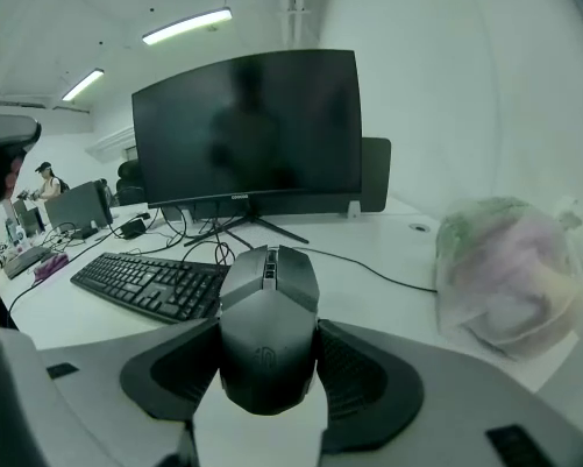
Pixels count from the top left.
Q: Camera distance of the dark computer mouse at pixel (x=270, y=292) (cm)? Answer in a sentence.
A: From the viewpoint of this photo, the dark computer mouse at pixel (x=270, y=292) is 10.1cm away.
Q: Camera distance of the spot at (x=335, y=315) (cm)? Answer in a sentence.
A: From the viewpoint of this photo, the spot at (x=335, y=315) is 23.5cm away.
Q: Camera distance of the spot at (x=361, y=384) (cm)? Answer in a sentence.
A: From the viewpoint of this photo, the spot at (x=361, y=384) is 6.5cm away.
